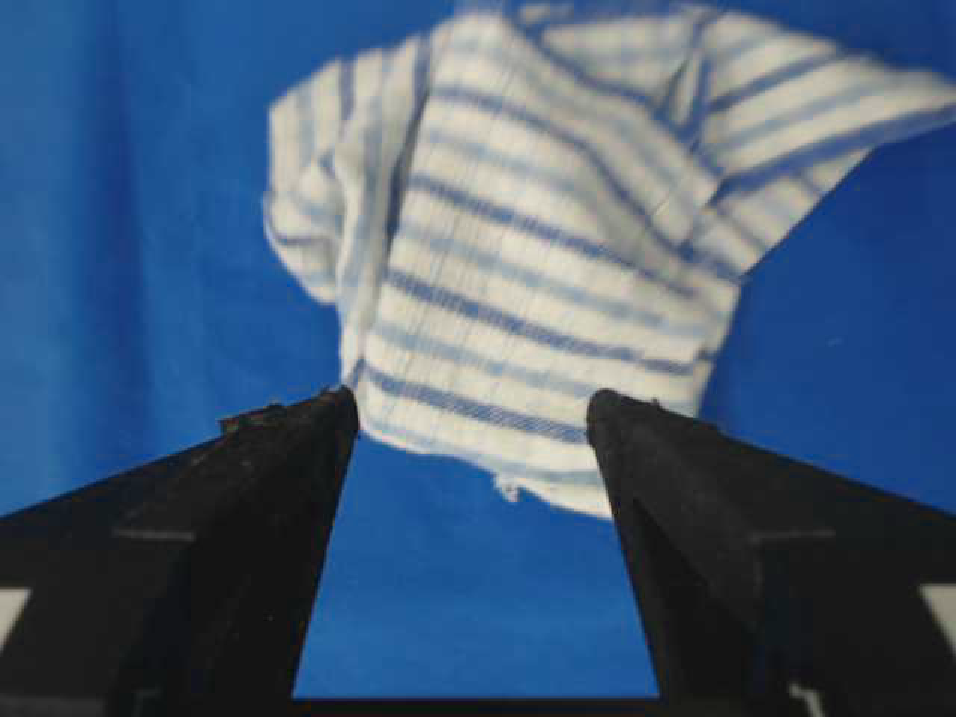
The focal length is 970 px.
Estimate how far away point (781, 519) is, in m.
0.095
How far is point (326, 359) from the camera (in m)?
0.307
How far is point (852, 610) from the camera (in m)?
0.079
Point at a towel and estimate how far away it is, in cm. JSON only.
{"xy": [553, 224], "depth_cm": 28.5}
